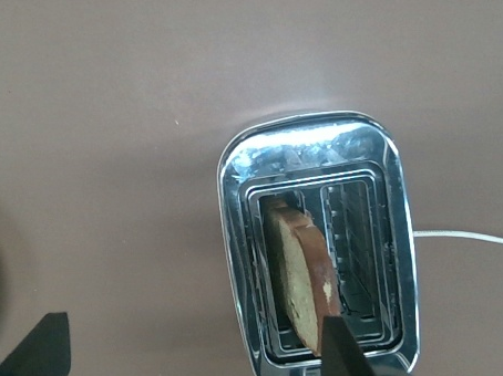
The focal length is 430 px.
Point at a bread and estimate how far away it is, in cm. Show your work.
Position in the image: (298, 256)
Endpoints: (292, 208), (318, 355)
Size in pixels = sqrt((318 - 292)^2 + (355 - 208)^2) = 149 px
Real size ≈ 11.4 cm
Distance from the camera = focal length * real size / size in pixels = 430 * 11.4 / 149 = 32.9 cm
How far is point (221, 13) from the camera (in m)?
0.511
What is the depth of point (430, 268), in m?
0.537
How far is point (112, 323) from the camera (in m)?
0.569
